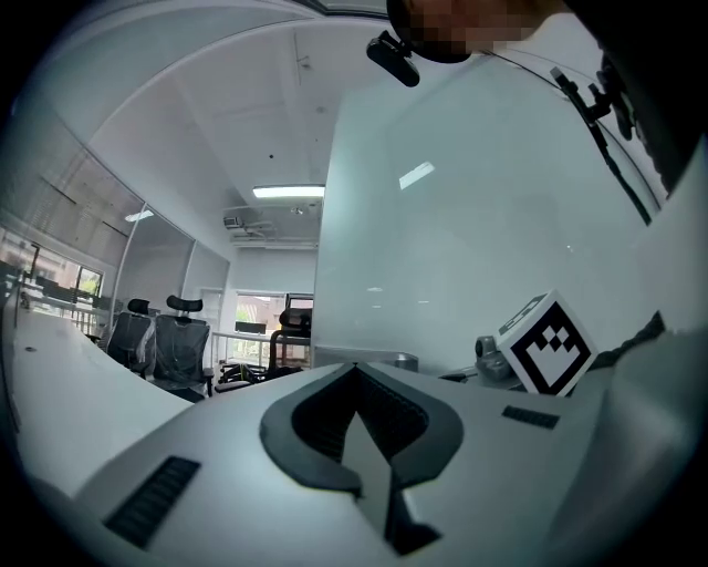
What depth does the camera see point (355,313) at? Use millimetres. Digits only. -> 293
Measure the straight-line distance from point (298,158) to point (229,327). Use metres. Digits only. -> 3.963
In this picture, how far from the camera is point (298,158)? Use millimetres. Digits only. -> 2498
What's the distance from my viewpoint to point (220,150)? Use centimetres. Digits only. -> 202.6
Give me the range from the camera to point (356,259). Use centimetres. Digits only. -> 31.4
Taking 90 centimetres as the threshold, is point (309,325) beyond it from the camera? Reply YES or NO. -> YES
